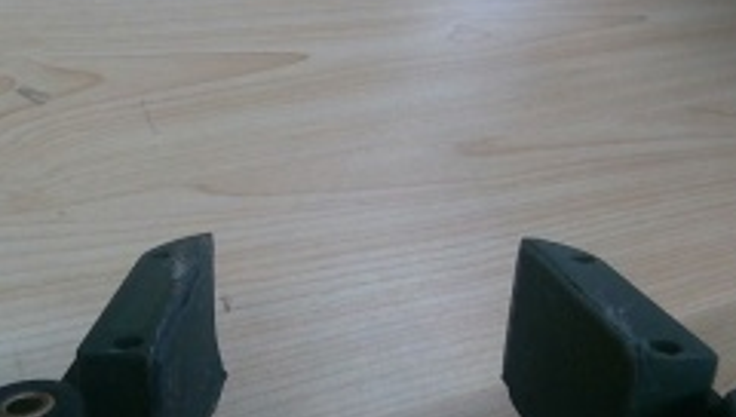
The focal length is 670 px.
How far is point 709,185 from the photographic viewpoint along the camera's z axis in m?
0.257

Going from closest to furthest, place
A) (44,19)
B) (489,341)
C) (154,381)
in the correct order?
(154,381)
(489,341)
(44,19)

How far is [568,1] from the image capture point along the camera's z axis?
31.5cm

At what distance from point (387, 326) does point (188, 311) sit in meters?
0.096

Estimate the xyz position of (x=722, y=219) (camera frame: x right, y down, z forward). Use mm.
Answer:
(124, 5, 247)

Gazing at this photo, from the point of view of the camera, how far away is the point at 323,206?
19.7cm

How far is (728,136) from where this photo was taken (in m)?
0.281

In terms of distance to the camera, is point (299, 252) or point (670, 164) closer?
point (299, 252)

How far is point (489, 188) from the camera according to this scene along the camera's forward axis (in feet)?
0.730

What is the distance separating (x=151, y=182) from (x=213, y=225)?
0.073ft

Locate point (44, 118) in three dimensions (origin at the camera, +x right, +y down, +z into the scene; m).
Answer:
(-0.095, -0.027, 0.188)

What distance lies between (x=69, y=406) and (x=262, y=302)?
0.343ft

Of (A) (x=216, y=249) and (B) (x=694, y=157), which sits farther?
(B) (x=694, y=157)

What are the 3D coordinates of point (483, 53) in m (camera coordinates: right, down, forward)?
(0.044, -0.060, 0.271)

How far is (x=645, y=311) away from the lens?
0.085 metres

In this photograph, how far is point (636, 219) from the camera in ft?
0.767

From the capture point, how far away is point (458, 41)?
0.271 metres

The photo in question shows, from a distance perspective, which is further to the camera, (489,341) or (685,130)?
(685,130)

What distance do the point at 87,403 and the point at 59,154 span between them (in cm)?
12.8

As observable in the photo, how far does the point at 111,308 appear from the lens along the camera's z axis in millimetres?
81

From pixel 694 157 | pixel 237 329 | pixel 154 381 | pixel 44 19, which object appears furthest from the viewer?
pixel 694 157

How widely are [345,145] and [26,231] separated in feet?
0.326

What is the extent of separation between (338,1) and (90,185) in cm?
13.2
